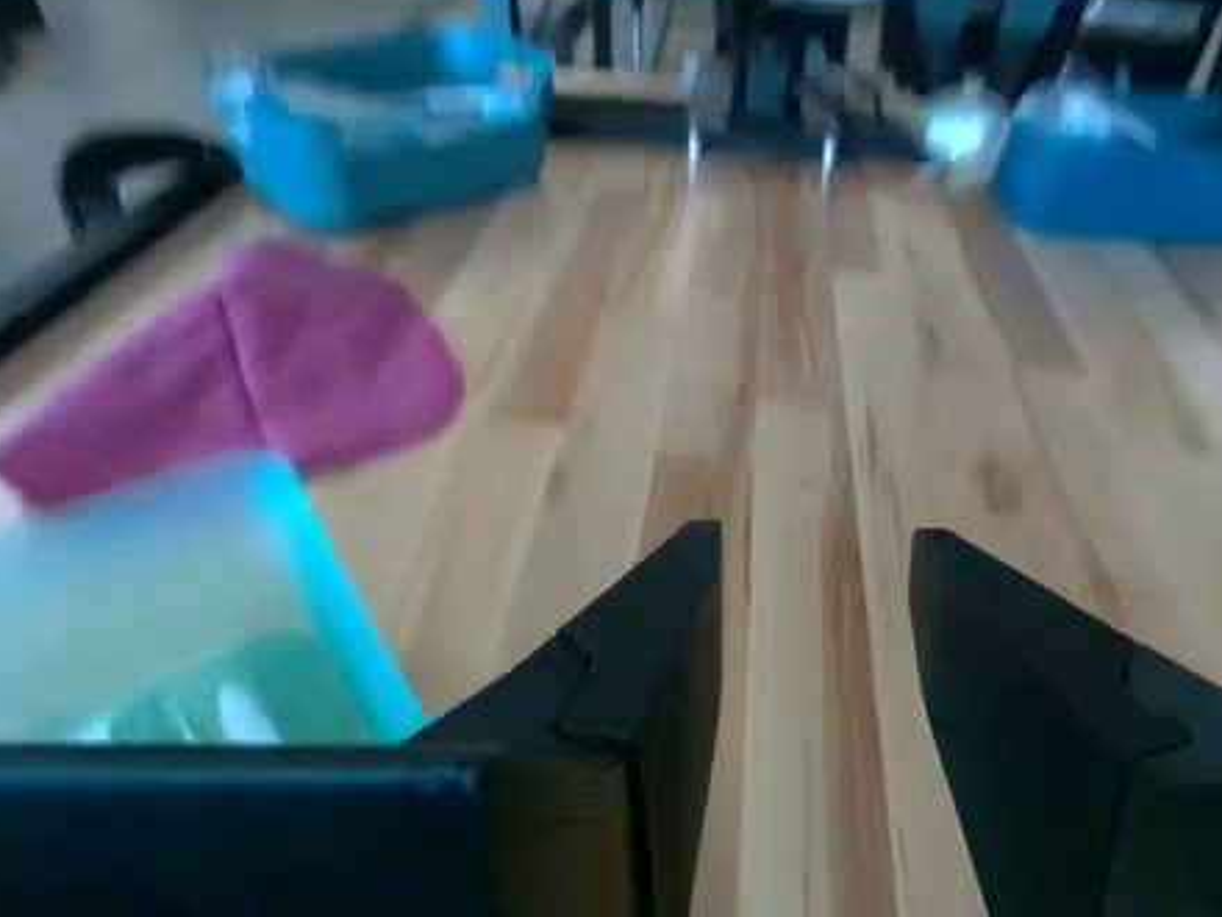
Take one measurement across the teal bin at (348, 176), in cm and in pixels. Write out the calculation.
True size ≈ 19.5 cm
Edges: (237, 152), (544, 104)
Size in the image = sqrt((544 - 237)^2 + (152 - 104)^2) = 311 px
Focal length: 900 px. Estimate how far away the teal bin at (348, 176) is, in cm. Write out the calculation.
Depth = focal length * true size / size in the image = 900 * 19.5 / 311 = 56.4 cm
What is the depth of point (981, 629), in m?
0.082
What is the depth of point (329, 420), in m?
0.406
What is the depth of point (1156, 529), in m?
0.383
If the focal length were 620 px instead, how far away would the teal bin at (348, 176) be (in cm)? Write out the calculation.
Depth = focal length * true size / size in the image = 620 * 19.5 / 311 = 38.9 cm
